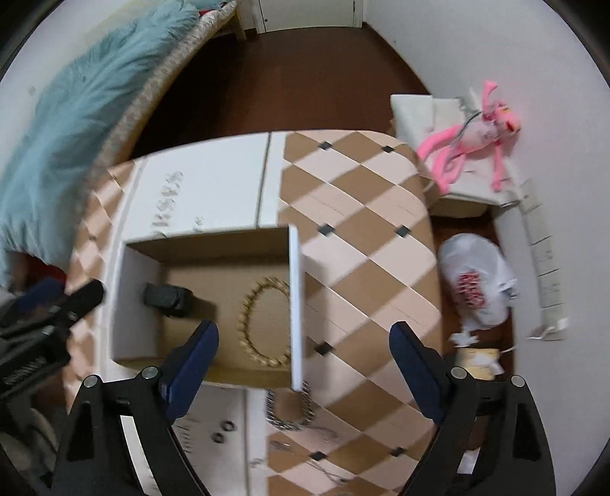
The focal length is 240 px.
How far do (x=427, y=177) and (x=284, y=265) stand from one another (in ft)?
0.90

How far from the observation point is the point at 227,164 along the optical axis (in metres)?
0.29

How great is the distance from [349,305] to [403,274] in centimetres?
6.5

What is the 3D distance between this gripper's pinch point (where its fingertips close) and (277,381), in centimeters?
7.0

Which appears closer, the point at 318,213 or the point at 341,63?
the point at 318,213

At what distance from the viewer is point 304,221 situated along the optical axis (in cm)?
25.3

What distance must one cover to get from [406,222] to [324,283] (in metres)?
0.12

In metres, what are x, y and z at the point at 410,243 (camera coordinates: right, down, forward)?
(0.116, -0.017, 0.235)

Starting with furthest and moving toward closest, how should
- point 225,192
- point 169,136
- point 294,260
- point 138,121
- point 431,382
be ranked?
point 169,136 → point 138,121 → point 225,192 → point 294,260 → point 431,382

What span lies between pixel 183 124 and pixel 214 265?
1.16 m

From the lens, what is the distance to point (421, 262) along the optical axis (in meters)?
0.23

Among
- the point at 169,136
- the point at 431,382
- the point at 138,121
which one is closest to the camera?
the point at 431,382

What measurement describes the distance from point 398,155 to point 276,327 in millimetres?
257

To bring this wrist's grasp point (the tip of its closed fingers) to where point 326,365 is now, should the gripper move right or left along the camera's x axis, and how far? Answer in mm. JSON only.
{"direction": "right", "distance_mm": 21}

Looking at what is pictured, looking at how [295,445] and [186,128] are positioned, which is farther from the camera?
[186,128]

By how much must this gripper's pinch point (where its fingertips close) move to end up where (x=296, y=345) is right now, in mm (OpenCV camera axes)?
(-6, 20, 20)

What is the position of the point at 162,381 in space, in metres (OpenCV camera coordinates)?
(-0.049, 0.043, 0.063)

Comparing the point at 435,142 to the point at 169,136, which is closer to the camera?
the point at 435,142

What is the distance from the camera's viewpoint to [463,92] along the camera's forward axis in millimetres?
570

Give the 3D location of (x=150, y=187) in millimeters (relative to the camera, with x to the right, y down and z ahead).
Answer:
(-234, -109, 292)

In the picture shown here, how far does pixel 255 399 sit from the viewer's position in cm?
20.2

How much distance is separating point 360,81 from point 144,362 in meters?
1.41

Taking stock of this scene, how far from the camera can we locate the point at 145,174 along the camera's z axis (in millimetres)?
303

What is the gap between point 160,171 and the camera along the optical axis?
0.984 ft

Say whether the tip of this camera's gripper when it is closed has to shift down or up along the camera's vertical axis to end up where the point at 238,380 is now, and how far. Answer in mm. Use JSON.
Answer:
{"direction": "down", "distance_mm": 57}

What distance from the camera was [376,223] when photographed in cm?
24.5

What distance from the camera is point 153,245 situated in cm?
19.9
